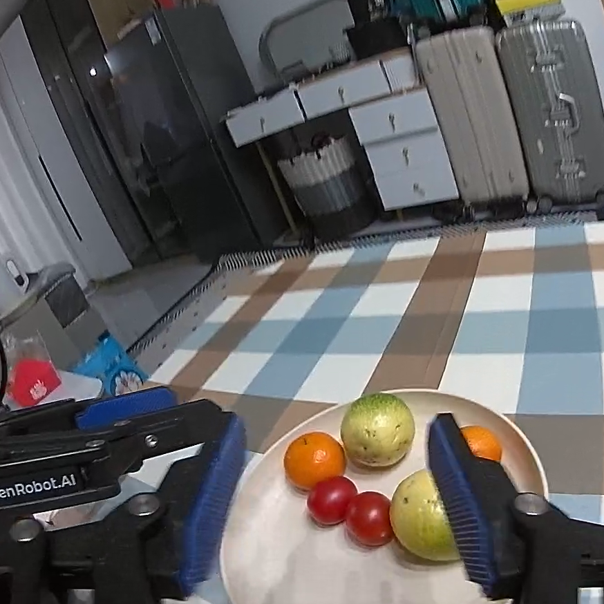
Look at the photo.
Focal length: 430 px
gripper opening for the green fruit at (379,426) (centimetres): 4.7
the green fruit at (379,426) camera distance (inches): 10.1
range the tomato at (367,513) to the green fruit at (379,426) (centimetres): 5.6
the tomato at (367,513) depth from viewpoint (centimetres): 22.1
